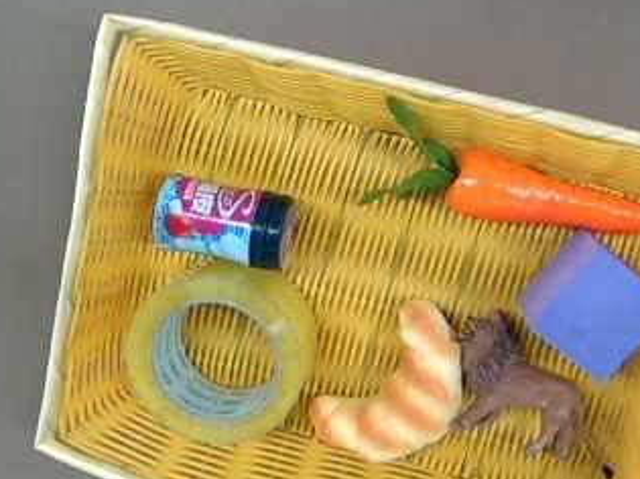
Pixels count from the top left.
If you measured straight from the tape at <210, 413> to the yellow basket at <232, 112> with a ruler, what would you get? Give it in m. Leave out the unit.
0.194
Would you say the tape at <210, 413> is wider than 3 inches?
yes
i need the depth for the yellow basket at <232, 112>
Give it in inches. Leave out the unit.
19.8
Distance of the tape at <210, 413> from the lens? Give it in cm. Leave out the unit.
50.5
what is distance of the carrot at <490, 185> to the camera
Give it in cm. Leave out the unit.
47.2
